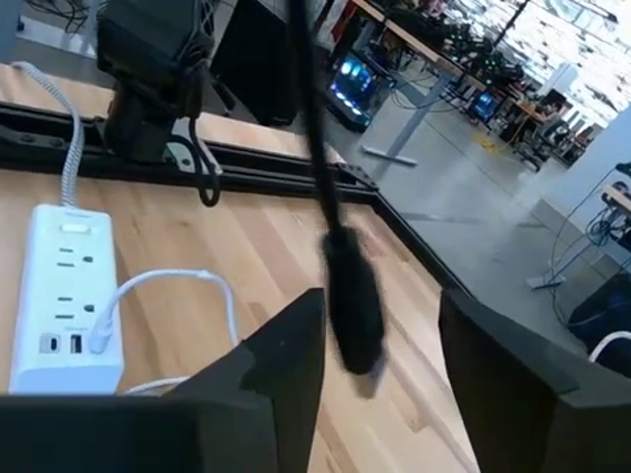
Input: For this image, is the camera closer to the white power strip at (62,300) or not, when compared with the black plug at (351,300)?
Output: No.
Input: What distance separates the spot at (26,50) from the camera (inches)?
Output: 80.0 in.
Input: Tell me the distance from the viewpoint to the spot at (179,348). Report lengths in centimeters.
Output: 31.2 cm.
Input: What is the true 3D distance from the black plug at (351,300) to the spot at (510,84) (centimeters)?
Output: 524.0 cm.
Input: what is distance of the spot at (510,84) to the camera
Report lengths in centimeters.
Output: 455.9 cm.
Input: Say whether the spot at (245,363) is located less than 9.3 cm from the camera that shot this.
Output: Yes.
